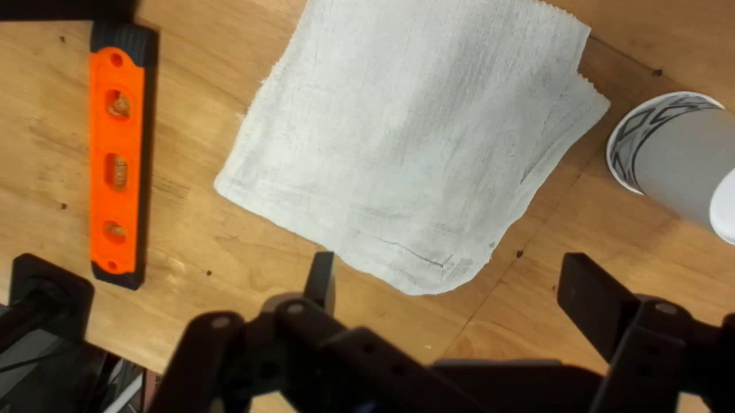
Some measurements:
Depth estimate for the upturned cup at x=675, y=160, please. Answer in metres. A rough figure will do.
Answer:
0.23
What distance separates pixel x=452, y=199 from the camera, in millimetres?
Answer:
326
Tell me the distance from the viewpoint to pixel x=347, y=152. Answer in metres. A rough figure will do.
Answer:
0.32
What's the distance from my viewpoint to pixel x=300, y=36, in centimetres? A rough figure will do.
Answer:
29
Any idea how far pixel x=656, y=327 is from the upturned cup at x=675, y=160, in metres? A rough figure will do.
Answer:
0.17
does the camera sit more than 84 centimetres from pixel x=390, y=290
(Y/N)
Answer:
N
